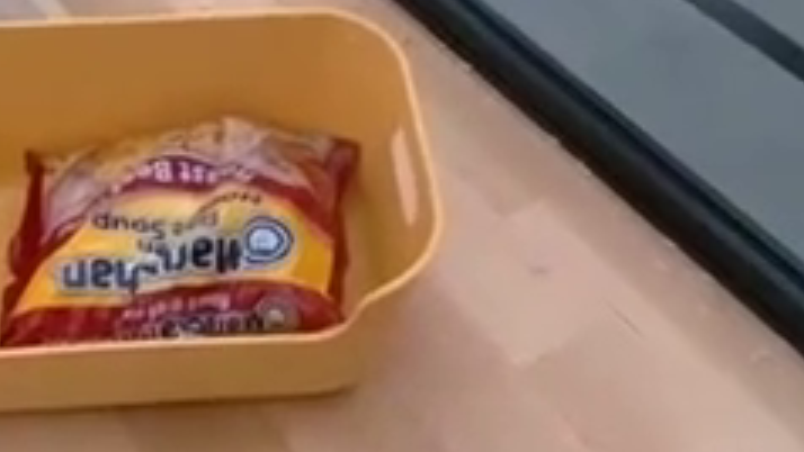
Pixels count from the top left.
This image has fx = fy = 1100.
Considering the gripper fingers open to 6 centimeters, is the red packet narrow enough to fit between them? Write 1 for yes and 0 for no.
0
camera frame: the location of the orange tray at pixel 140,349 relative to the red packet at pixel 180,231, as left/right, up/down, forward/back distances?
left by 1.2 centimeters, then down by 4.4 centimeters, then back by 3.2 centimeters
